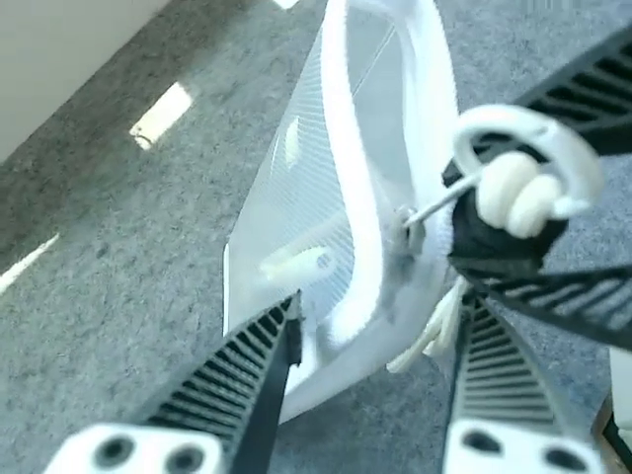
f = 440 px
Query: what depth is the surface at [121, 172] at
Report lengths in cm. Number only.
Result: 37.5
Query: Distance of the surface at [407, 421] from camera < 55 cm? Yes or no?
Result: Yes
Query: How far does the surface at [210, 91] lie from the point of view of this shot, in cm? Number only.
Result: 39.8
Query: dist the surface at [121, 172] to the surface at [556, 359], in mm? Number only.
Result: 345
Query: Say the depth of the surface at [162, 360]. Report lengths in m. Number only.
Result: 0.291
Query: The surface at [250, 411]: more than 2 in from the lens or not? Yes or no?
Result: Yes
